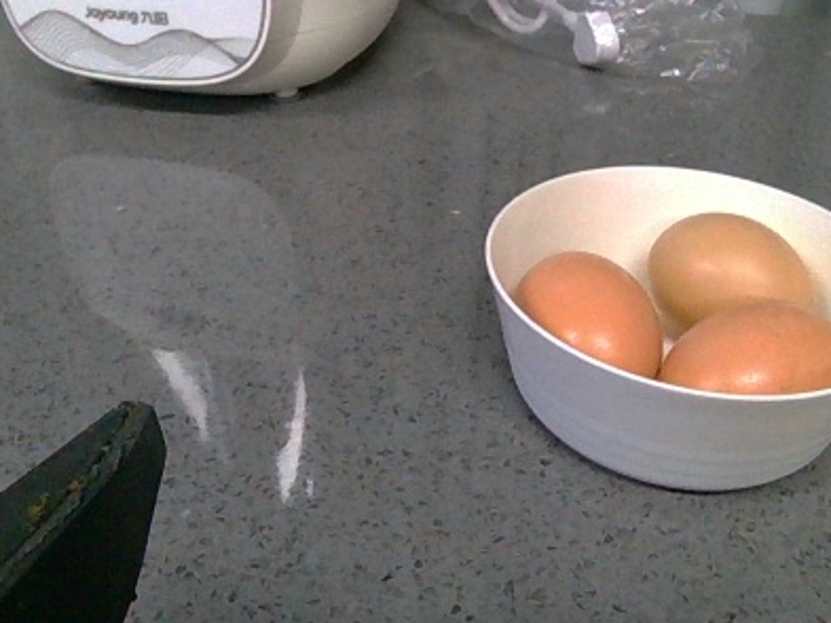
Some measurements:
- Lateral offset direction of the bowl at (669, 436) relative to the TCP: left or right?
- right
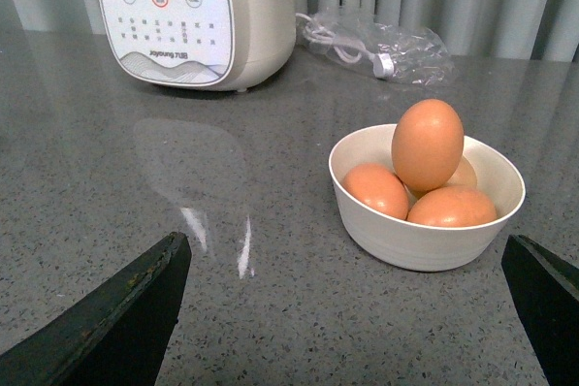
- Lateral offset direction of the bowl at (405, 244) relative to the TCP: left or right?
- right
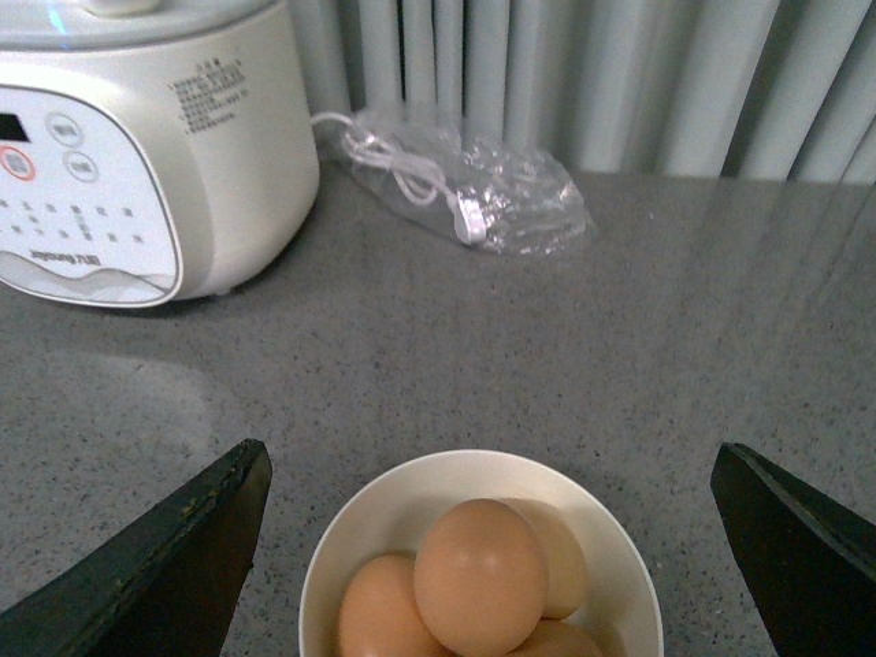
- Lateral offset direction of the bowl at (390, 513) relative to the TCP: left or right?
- left
